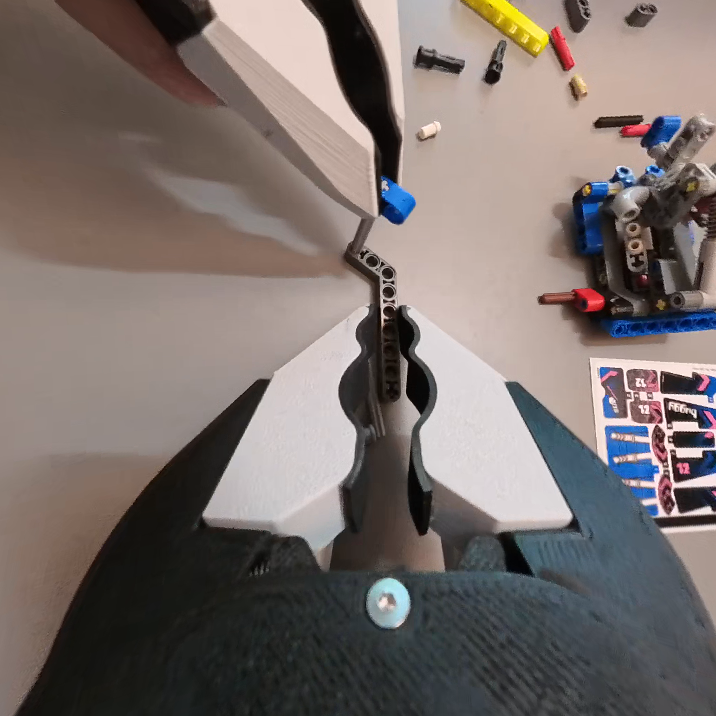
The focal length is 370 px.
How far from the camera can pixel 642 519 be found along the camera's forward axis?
61 millimetres

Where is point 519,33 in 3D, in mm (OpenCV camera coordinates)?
(86, -173, 184)

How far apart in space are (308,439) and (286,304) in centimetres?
8.1

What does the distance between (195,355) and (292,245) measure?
57 millimetres

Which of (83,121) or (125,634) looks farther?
(83,121)

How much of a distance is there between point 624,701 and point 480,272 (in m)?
0.150

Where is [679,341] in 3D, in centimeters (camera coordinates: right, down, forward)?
(16.7, -0.9, 18.0)

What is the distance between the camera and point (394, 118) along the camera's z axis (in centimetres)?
9.9

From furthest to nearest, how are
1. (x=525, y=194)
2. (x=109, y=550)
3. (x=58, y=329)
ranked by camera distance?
(x=525, y=194)
(x=58, y=329)
(x=109, y=550)

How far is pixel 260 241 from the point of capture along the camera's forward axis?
0.498 ft

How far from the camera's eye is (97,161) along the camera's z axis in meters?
0.145

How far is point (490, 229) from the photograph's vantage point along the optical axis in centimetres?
17.0

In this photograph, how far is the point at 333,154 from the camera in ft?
0.304

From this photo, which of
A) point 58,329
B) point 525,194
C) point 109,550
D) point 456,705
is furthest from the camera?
point 525,194

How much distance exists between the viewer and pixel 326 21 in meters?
0.088

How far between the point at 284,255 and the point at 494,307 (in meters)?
0.095

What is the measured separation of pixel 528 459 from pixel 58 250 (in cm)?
16.4

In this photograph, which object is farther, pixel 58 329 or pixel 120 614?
pixel 58 329

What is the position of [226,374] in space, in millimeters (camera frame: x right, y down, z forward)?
(-47, 5, 143)

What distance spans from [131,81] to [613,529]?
8.33 inches

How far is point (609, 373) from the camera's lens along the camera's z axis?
170mm

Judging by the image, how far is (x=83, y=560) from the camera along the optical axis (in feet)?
0.422

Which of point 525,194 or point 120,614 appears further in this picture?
point 525,194
